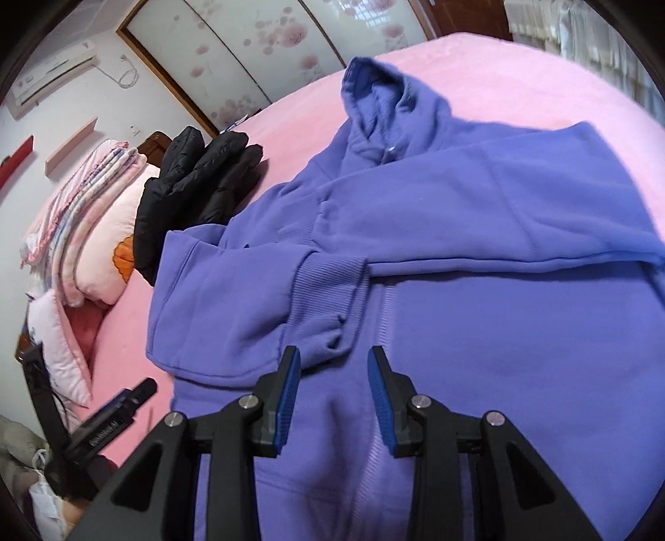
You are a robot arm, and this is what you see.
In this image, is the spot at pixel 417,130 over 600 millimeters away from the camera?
no
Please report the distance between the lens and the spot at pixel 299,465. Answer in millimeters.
Estimated at 133 millimeters.
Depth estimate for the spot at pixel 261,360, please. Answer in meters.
Its depth is about 0.176 meters.
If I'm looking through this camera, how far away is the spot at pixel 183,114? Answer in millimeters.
The spot at pixel 183,114 sits about 1597 millimeters away.
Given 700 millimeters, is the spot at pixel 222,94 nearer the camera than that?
no
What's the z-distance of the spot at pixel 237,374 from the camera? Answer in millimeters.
Estimated at 177 millimeters.
